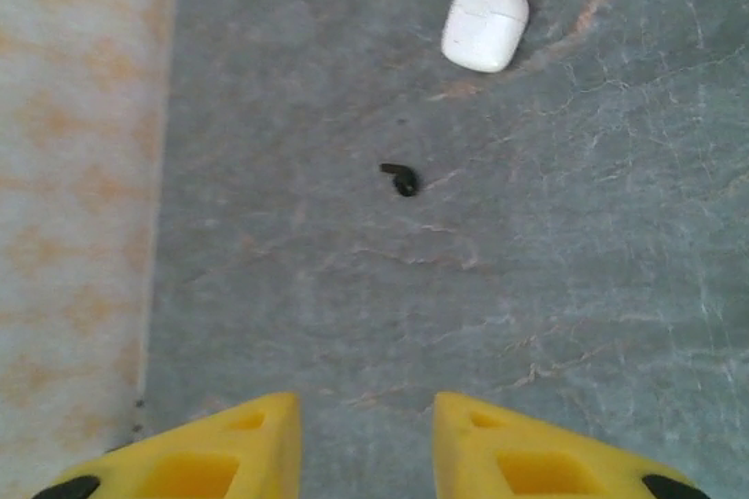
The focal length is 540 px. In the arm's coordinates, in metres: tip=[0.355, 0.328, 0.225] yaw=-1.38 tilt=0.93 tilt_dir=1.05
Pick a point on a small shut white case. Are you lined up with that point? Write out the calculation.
Small shut white case: at (485, 25)
Going straight down, the gripper lands at: (691, 328)
Error right in the picture ≈ -0.081 m
Error up in the picture ≈ 0.155 m
Picture right, in the arm's axes = (cos(yaw), sin(yaw)) = (cos(-1.38), sin(-1.38)) = (0.190, -0.982)
Picture up, in the arm's axes = (-sin(yaw), cos(yaw)) = (0.982, 0.190)
Move = error right × picture right + error up × picture up = -0.081 × (0.190, -0.982) + 0.155 × (0.982, 0.190) = (0.137, 0.109) m
New position = tip + move = (0.355, 0.328) + (0.137, 0.109) = (0.492, 0.437) m
Length of the move = √(0.137² + 0.109²) = 0.175 m
Lined up (within 0.02 m)? 0.175 ≥ 0.02, so no
